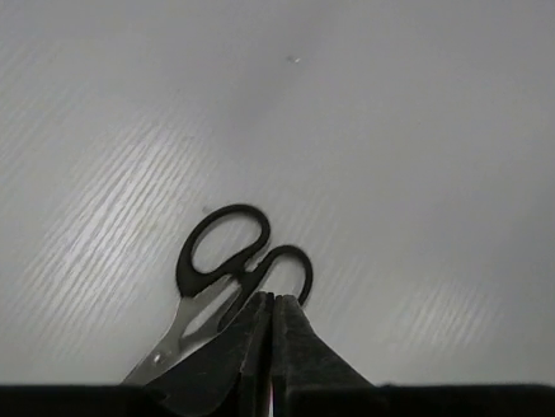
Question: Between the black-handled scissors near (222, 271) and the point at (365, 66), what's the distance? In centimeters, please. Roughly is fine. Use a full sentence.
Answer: distance from the black-handled scissors near (222, 271) to the point at (365, 66) is roughly 13 cm

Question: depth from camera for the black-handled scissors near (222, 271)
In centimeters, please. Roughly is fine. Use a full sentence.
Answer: The depth of the black-handled scissors near (222, 271) is 21 cm.

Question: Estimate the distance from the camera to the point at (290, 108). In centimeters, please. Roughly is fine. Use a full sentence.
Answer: The point at (290, 108) is at a depth of 24 cm.

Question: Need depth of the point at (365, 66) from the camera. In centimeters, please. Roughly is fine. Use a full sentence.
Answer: The distance from the camera to the point at (365, 66) is 25 cm.

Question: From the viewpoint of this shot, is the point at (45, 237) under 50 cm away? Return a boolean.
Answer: true

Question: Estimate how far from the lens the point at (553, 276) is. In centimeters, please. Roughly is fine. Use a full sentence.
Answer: In camera coordinates, the point at (553, 276) has a depth of 23 cm.

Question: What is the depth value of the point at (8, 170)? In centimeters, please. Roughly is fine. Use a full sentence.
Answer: From where the picture was taken, the point at (8, 170) is about 22 cm away.

